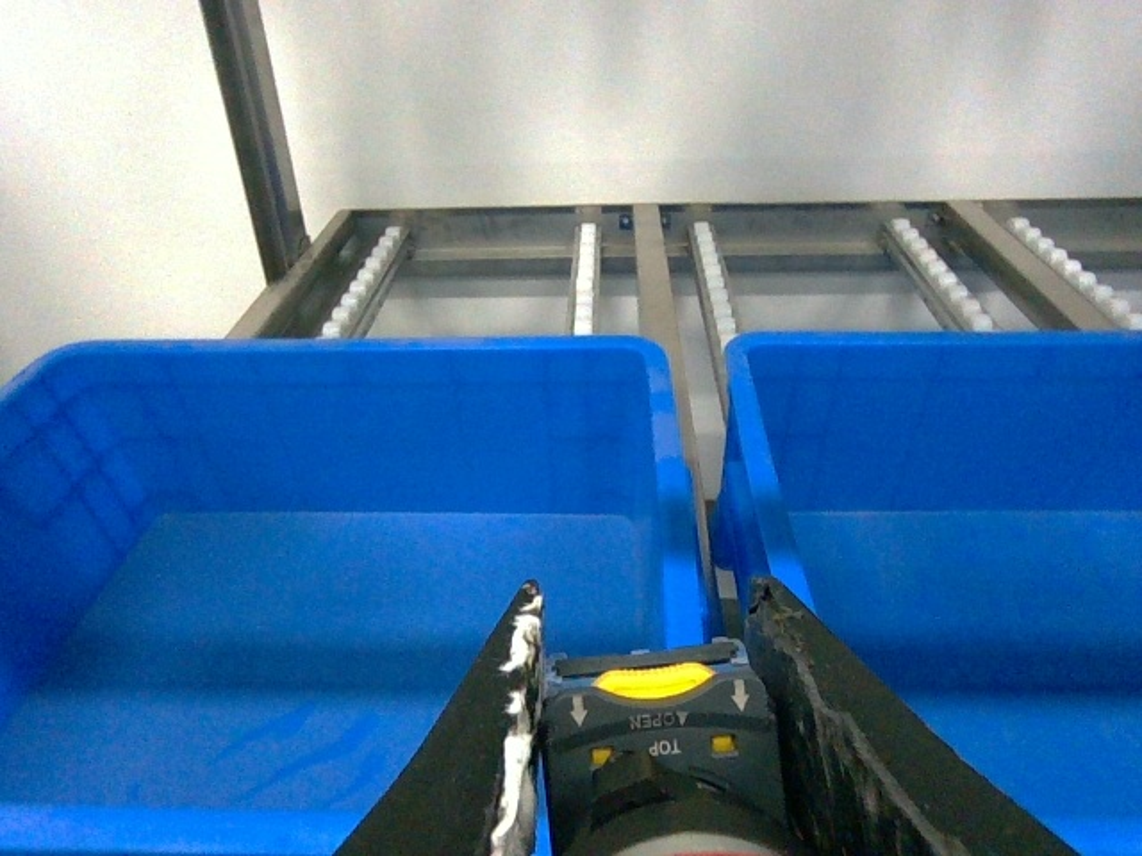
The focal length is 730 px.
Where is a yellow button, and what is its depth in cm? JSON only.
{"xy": [668, 682], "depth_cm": 8.6}
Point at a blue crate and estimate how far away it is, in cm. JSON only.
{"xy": [268, 543], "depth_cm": 54.4}
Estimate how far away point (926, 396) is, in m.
0.494
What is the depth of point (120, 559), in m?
0.528
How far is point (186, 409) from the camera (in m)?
0.508
